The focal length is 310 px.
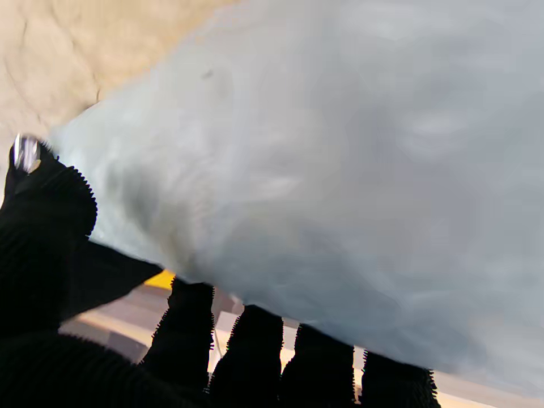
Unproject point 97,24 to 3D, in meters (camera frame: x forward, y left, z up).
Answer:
(0.133, 0.078, 0.080)

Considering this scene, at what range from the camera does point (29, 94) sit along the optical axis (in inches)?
7.58

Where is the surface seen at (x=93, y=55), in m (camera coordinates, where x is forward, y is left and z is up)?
(0.151, 0.091, 0.075)

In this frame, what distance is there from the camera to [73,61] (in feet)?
0.513

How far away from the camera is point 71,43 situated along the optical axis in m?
0.145

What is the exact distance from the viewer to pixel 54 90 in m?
0.184

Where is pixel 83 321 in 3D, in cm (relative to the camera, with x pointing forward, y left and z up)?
(68.8, 45.0, -28.1)

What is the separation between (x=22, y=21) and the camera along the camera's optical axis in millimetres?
138

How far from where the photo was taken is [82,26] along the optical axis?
0.136m

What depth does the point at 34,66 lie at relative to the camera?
166 millimetres

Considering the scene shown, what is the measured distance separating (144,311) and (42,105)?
0.530 metres

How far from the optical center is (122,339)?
612 mm

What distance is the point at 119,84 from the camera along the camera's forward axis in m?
0.167
